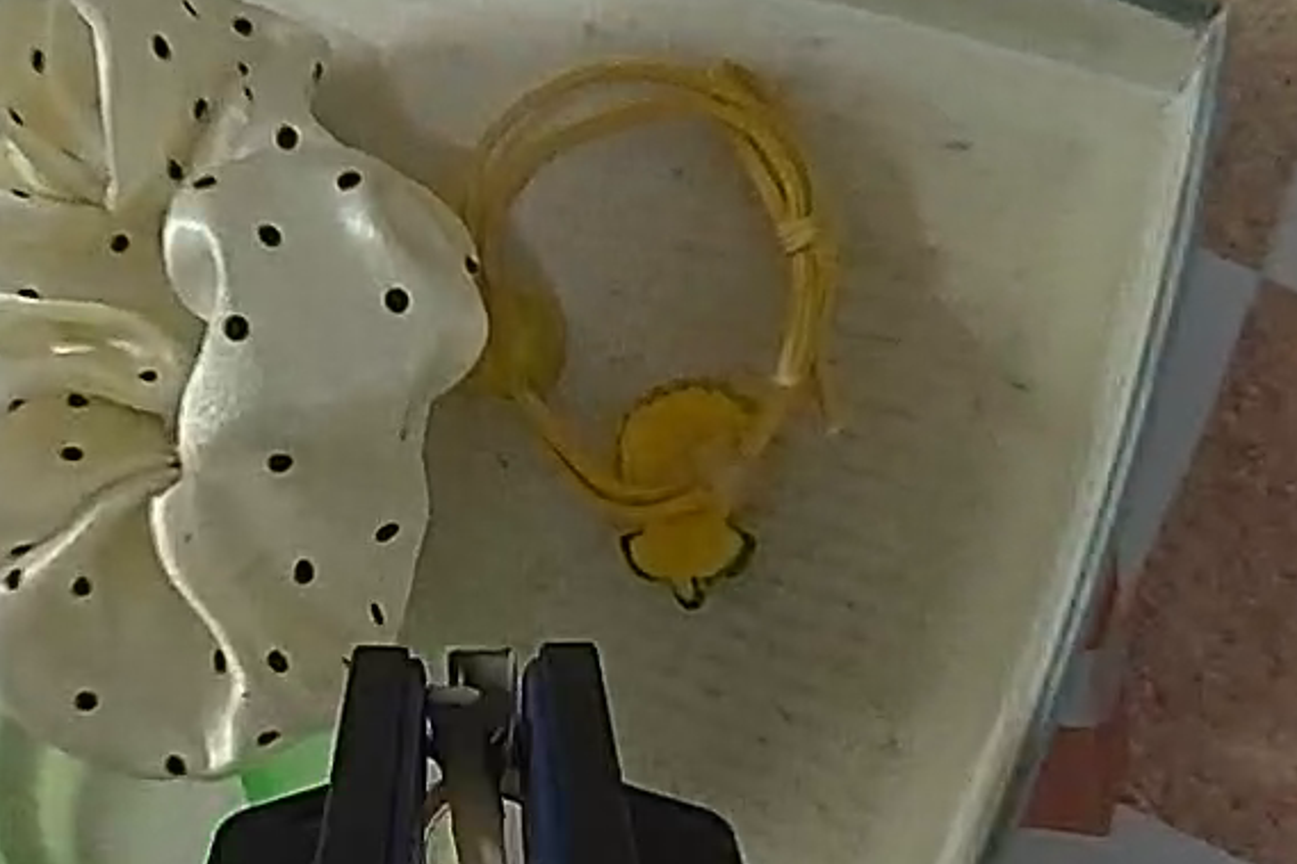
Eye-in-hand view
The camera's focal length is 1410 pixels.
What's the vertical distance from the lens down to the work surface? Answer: 168 millimeters
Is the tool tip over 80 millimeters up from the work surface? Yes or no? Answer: no
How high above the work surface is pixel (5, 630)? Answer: 49 millimeters
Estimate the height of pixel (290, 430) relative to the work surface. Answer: 46 millimeters
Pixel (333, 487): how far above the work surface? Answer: 41 millimeters
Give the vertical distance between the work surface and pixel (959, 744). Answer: 0 millimeters
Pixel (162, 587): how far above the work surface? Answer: 42 millimeters
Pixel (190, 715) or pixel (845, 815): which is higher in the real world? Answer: pixel (190, 715)
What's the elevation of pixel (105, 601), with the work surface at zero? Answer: 44 millimeters
